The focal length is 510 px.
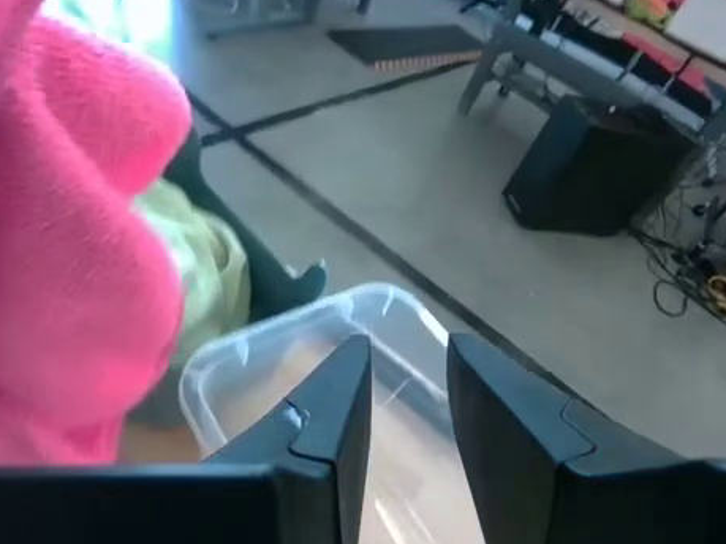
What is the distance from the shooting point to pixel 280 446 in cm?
6.1

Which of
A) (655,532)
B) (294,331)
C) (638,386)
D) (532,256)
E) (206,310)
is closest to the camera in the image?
(655,532)

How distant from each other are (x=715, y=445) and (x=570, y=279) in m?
0.82

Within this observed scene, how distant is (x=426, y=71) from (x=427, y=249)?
1723 mm

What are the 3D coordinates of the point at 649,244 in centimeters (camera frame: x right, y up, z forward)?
(149.4, 14.5, 264.9)

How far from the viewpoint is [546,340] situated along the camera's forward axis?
1.93 m

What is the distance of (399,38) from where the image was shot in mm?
3568

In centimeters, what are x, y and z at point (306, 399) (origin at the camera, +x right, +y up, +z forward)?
(-0.8, -1.8, 7.4)

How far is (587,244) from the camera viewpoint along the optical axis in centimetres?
247.9

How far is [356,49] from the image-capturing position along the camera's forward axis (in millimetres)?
3212

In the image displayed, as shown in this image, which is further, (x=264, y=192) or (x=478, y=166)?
(x=478, y=166)

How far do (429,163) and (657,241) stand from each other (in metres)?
1.28

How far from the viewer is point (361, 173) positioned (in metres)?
2.32

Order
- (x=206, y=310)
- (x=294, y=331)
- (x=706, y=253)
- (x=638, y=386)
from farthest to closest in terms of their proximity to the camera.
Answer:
(x=706, y=253), (x=638, y=386), (x=206, y=310), (x=294, y=331)

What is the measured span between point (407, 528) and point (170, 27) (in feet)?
9.59

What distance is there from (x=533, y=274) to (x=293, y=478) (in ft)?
7.46

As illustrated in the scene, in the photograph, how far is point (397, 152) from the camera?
2.53 meters

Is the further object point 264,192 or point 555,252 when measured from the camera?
point 555,252

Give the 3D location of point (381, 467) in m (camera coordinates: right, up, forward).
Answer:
(0.017, -0.175, 0.462)

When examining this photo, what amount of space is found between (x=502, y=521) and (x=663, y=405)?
215.5cm

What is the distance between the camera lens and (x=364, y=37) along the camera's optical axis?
11.106 feet

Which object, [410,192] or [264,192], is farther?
[410,192]

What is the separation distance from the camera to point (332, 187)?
2.18 metres
